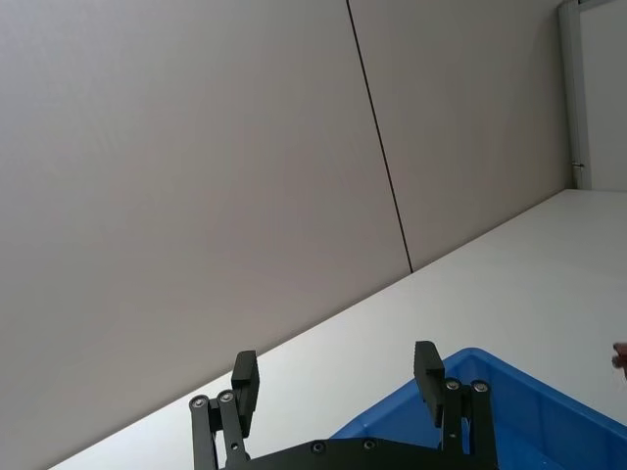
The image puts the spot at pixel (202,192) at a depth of 48.1 centimeters.
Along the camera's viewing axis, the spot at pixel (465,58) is 62.4 centimeters out.
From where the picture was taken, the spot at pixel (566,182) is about 78.0 centimeters away.
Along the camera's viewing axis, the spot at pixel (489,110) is 66.3 centimeters out.
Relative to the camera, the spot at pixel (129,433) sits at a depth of 45.9 centimeters.
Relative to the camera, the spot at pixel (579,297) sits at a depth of 46.6 centimeters.
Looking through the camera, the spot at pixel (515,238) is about 65.1 centimeters away.
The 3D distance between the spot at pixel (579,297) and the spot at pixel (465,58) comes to 40.2 centimeters.
